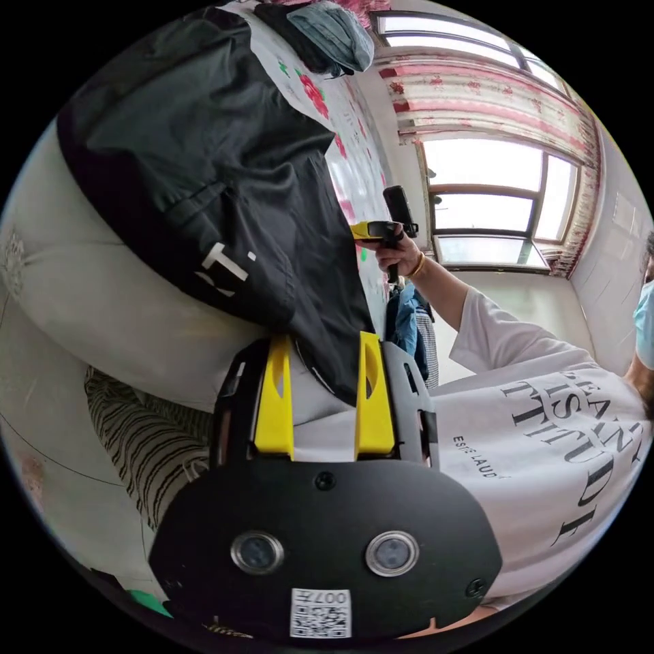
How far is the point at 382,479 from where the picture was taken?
0.149ft

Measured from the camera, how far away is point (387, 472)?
0.155 feet

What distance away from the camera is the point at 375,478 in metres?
0.046

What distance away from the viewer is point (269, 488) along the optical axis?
43mm

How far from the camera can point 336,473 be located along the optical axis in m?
0.048

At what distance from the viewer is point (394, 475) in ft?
0.151
